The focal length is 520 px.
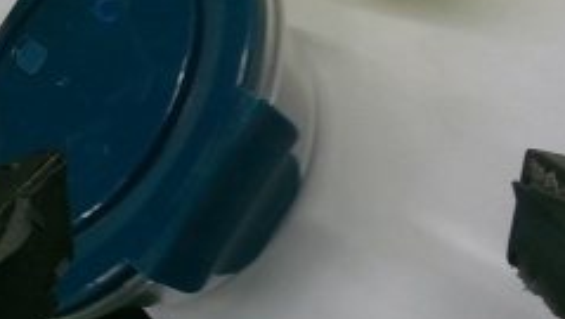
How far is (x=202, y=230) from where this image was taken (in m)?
0.126

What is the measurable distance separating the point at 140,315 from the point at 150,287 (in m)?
0.080

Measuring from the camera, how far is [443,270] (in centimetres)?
15.3

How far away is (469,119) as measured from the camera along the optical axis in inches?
6.48

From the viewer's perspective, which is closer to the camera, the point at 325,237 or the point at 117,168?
the point at 117,168

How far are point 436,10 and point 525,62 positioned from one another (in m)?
0.037

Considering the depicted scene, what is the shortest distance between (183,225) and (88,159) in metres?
0.042

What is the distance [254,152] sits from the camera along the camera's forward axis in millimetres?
126

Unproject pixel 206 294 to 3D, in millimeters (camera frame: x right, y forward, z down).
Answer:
(-28, 192, 50)

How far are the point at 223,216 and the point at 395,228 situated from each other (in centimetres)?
6.2

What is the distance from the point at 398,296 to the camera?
0.515 ft

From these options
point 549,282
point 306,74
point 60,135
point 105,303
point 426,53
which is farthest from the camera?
point 306,74

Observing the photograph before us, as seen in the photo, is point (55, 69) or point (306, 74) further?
point (306, 74)

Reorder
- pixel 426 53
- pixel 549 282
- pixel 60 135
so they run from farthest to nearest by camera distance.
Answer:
pixel 426 53 → pixel 60 135 → pixel 549 282

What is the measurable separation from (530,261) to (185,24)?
0.103 metres

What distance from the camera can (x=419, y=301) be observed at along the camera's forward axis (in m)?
0.154

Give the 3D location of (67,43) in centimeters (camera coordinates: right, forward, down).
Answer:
(-7.5, 17.2, -4.0)

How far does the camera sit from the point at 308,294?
0.172m

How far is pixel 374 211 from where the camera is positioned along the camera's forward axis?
170mm

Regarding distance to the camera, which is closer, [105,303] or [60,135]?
[105,303]

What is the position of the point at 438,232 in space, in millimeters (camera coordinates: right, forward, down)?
(46, 158, 22)

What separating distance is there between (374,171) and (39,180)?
0.384 ft

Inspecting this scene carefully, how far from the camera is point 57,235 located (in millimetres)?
83
